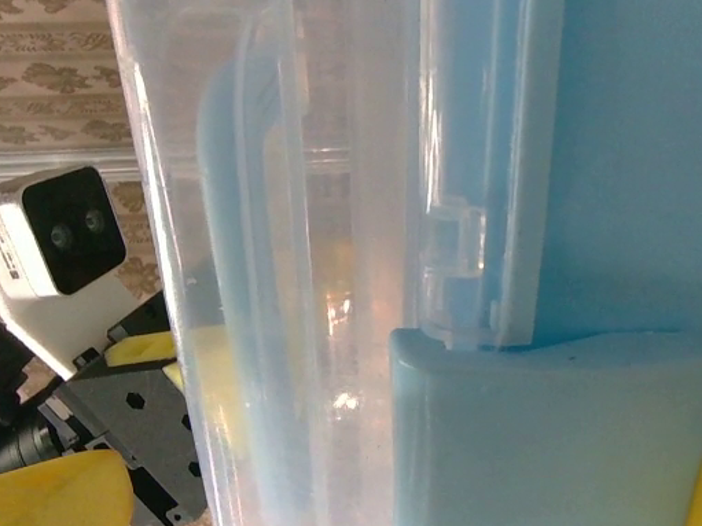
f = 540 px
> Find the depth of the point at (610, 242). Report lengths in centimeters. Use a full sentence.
From the viewpoint of this photo, the point at (610, 242) is 7.6 cm away.
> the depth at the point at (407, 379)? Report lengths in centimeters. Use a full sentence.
From the viewpoint of this photo, the point at (407, 379) is 7.5 cm away.
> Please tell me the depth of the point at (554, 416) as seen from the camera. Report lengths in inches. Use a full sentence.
In this image, the depth of the point at (554, 416) is roughly 2.8 in.
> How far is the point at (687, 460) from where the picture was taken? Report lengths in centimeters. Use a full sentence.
The point at (687, 460) lies at roughly 7.9 cm from the camera.
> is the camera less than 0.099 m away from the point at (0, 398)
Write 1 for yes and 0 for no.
0
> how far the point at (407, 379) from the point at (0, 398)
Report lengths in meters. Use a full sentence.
Going straight from the point at (407, 379) to the point at (0, 398) covers 0.233 m.
